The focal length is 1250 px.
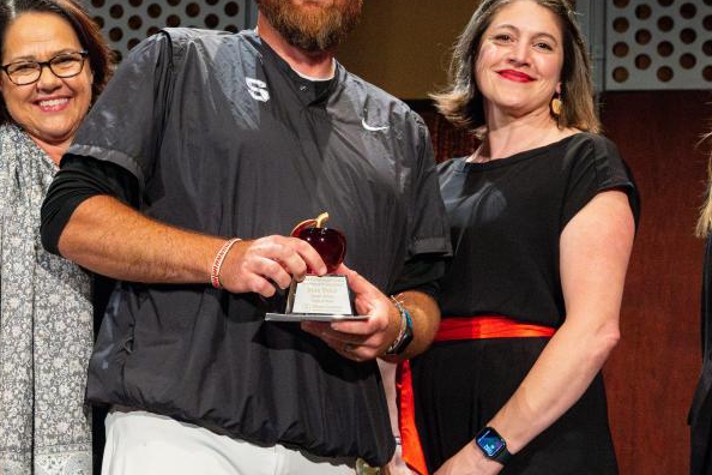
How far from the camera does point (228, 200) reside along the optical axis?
6.75ft

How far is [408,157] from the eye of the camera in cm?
234

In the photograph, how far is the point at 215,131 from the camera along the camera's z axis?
2067mm

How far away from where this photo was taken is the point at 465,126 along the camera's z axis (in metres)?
2.82

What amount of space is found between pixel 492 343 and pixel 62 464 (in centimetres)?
85

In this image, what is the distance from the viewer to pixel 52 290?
2.30 meters

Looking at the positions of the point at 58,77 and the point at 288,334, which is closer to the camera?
the point at 288,334

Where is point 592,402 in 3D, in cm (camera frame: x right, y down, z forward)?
(46, 32, 248)

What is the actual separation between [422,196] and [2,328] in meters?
0.81

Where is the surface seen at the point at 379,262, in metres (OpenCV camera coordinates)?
(0.04, 0.04, 2.20)

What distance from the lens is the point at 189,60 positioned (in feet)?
6.98

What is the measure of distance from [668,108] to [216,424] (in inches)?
112

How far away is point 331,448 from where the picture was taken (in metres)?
2.04

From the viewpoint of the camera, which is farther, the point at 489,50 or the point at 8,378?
the point at 489,50

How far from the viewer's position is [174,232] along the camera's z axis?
197 centimetres

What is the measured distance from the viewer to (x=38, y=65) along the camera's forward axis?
2.44 metres

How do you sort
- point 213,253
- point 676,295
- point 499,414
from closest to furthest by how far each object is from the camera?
point 213,253 < point 499,414 < point 676,295

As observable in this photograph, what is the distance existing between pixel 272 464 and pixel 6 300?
62cm

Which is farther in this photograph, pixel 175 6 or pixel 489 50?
pixel 175 6

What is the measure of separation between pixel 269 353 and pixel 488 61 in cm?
94

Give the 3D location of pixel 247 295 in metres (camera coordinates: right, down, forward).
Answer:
(-0.18, 0.09, 2.02)

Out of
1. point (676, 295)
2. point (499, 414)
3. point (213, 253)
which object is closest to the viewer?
point (213, 253)

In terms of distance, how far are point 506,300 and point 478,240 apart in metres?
0.14
